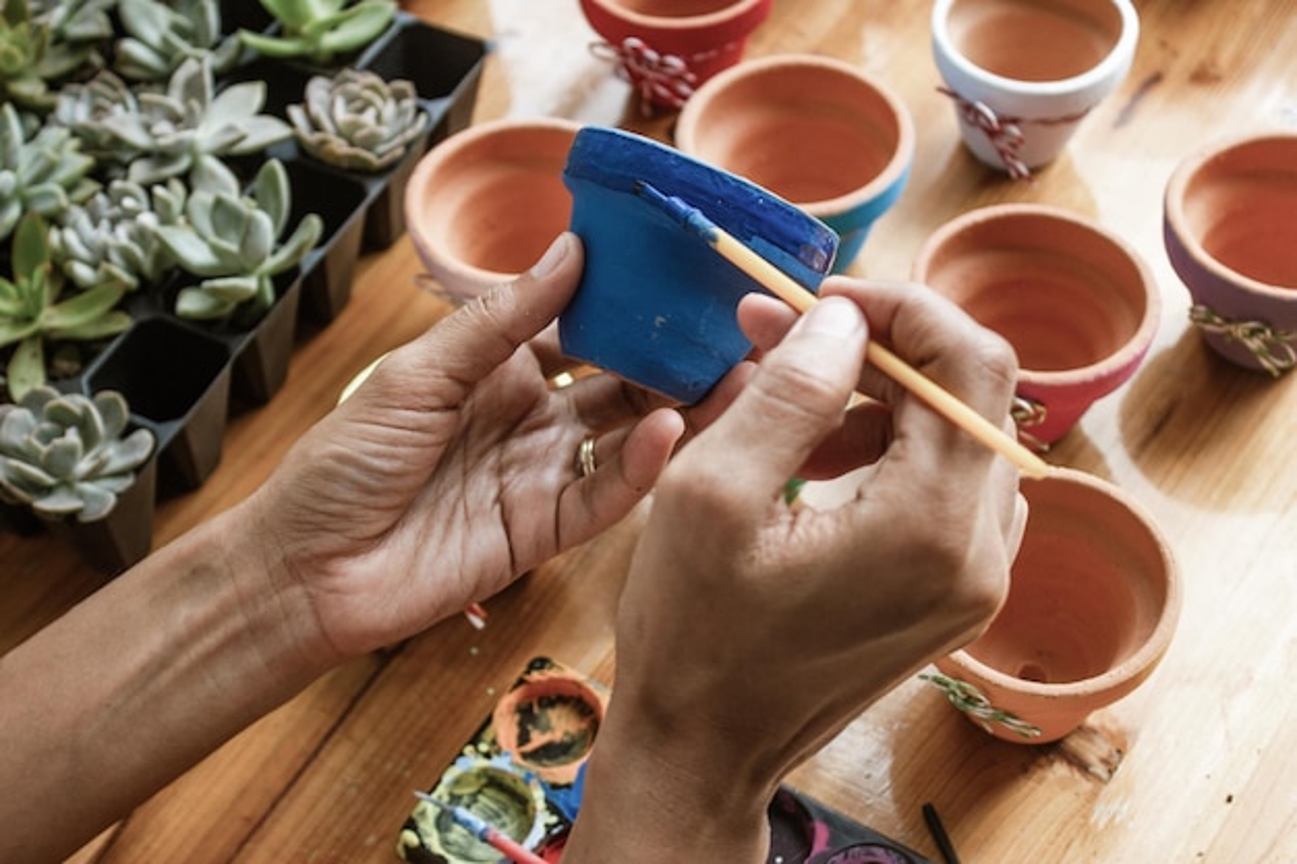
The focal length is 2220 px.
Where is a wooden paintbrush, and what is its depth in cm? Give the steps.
Location: (873, 347)
Endpoints: (641, 181), (1043, 475)
Span in pixels = √((1043 − 641)² + (475 − 181)²) = 498 px
Real span ≈ 12.8 cm
Distance = focal length × real span / span in pixels = 2220 × 12.8 / 498 = 57.1 cm
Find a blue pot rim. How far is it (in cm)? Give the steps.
Location: (709, 197)
Endpoints: (574, 139), (833, 255)
Span in pixels = √((833 − 574)² + (255 − 139)²) = 284 px
Real span ≈ 7.8 cm
Distance = focal length × real span / span in pixels = 2220 × 7.8 / 284 = 61.0 cm
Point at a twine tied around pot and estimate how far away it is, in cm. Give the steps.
Location: (1005, 129)
Endpoints: (937, 90), (1076, 121)
Span in pixels = √((1076 − 937)² + (121 − 90)²) = 142 px
Real span ≈ 5.3 cm
Distance = focal length × real span / span in pixels = 2220 × 5.3 / 142 = 82.9 cm
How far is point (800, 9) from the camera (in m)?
0.924
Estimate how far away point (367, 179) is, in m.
0.829
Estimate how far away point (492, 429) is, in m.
0.711
